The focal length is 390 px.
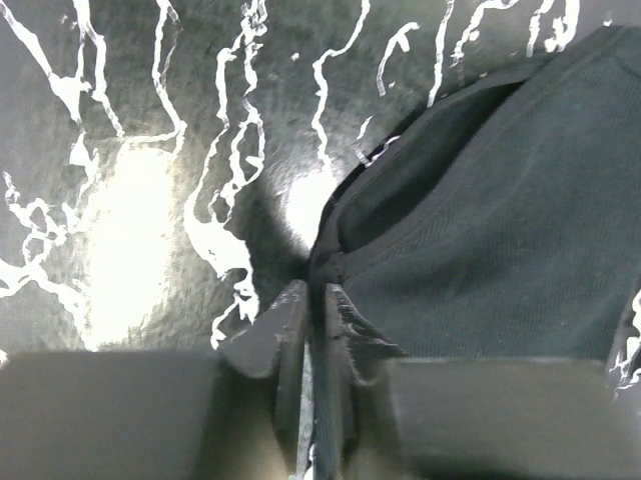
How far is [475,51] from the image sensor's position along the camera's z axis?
0.497 feet

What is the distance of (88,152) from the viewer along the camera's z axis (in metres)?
0.131

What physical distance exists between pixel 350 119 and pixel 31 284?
129 mm

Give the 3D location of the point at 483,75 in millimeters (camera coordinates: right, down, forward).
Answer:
(64, -67, 154)

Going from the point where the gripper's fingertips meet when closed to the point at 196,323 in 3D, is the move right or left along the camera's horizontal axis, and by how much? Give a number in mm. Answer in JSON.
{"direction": "left", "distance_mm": 47}

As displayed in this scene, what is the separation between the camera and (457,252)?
163 mm

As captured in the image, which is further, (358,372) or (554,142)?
(554,142)

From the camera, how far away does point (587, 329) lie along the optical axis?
0.181m

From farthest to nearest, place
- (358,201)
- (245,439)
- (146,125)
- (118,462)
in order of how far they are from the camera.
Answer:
1. (358,201)
2. (146,125)
3. (245,439)
4. (118,462)

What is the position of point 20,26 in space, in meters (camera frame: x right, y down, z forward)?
(-0.093, -0.067, 0.120)

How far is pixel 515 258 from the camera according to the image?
16.8 centimetres

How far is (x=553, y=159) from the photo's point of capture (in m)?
0.163

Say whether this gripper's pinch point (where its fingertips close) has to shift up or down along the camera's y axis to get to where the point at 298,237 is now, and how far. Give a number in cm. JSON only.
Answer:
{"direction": "up", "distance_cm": 2.2}

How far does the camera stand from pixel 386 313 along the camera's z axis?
0.535ft

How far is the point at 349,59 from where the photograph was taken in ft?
0.466

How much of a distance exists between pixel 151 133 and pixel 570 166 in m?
0.168

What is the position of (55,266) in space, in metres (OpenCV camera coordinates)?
(-0.094, 0.008, 0.136)

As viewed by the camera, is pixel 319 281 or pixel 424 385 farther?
pixel 319 281

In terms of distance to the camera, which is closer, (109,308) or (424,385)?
(424,385)

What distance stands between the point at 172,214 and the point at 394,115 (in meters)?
0.091

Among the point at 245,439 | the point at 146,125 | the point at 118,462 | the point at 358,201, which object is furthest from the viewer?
the point at 358,201

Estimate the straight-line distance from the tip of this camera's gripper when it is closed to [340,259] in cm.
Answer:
1.7

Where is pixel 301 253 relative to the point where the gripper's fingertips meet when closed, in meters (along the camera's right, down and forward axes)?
(-0.006, -0.015, 0.005)

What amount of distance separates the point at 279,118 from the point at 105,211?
2.74 inches

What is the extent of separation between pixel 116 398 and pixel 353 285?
130mm

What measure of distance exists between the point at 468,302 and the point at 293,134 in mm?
101

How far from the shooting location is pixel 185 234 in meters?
0.143
